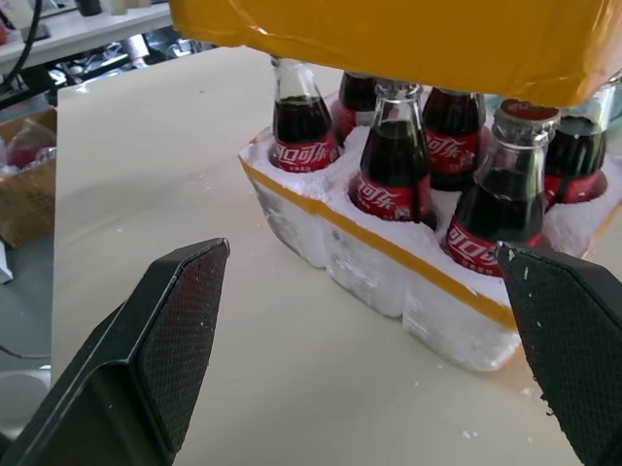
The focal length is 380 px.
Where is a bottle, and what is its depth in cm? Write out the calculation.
Location: (501, 206)
Opposite edges: (474, 174), (543, 200)
Size in pixels = √((543 − 474)² + (200 − 174)²) = 74 px
Actual size ≈ 3.8 cm
Distance = focal length × actual size / size in pixels = 380 × 3.8 / 74 = 19.5 cm
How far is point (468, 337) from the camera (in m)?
0.230
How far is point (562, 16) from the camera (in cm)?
10.6
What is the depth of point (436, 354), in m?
0.283
